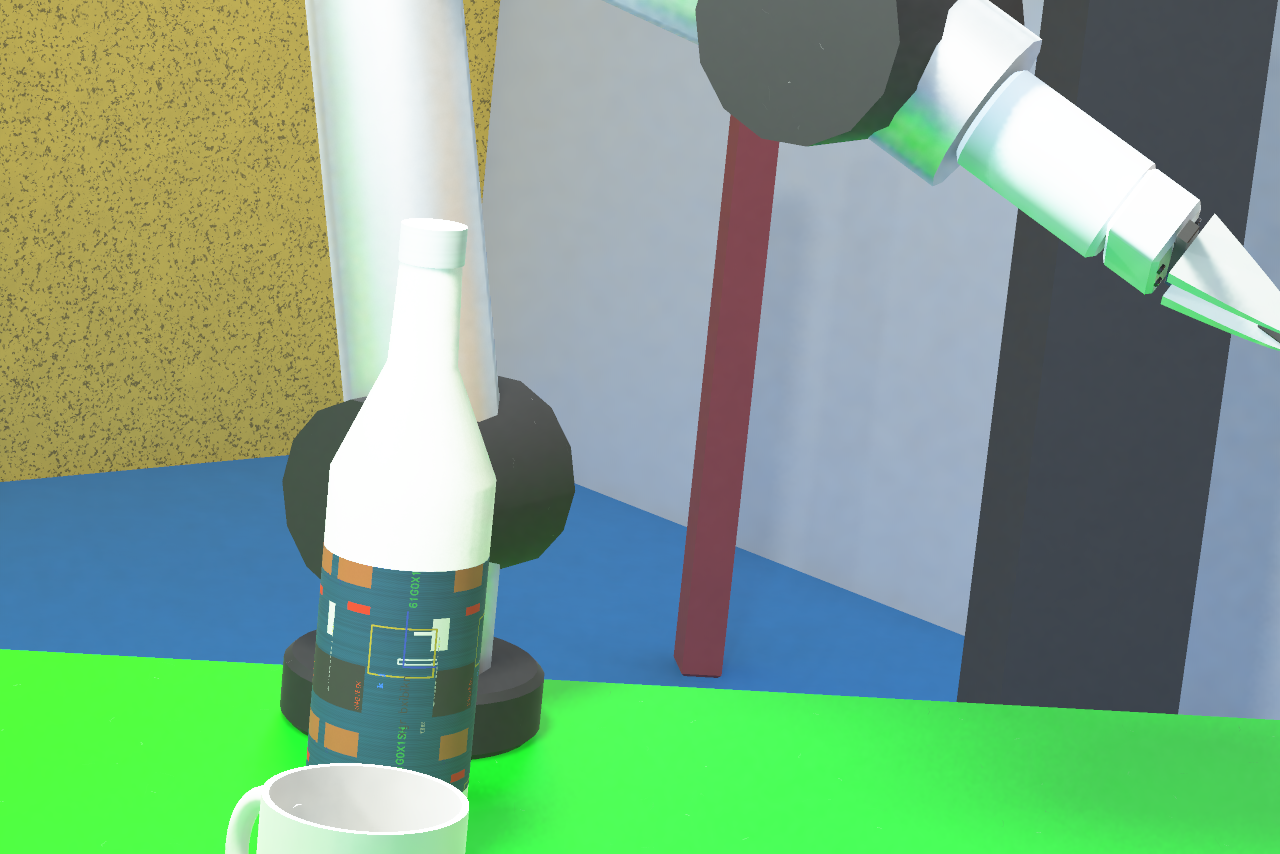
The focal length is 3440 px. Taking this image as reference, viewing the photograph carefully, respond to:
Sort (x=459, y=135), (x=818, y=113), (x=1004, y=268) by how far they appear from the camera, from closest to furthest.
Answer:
(x=818, y=113), (x=459, y=135), (x=1004, y=268)

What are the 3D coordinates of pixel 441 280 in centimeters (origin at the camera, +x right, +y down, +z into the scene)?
(-8.9, -6.5, 153.3)

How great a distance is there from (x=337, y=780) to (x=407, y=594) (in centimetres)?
13.2

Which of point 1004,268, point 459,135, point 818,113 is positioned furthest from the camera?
point 1004,268

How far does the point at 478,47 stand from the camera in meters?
5.109

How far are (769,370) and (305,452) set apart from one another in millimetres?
2993

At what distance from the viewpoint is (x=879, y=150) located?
178.24 inches

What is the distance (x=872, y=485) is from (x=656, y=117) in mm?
654

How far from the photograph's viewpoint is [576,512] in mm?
4897

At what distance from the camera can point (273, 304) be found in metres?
4.977

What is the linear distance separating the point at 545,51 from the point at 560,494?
10.855 feet

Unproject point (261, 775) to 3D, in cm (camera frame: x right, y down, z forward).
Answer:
(-18.8, 17.3, 170.2)

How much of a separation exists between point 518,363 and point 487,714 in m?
3.403

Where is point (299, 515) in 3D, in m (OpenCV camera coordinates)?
(-0.174, 0.045, 1.759)

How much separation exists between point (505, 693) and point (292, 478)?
0.508ft

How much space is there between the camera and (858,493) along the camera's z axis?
460.5 cm

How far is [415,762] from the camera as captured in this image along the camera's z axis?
5.121 ft

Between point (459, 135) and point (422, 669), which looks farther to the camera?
point (459, 135)

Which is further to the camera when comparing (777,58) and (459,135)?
(459,135)

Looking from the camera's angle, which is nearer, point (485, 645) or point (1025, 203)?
point (1025, 203)

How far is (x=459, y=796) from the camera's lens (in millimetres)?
1408

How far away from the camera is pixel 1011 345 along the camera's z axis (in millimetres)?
3617

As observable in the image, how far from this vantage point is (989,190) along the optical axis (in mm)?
4381
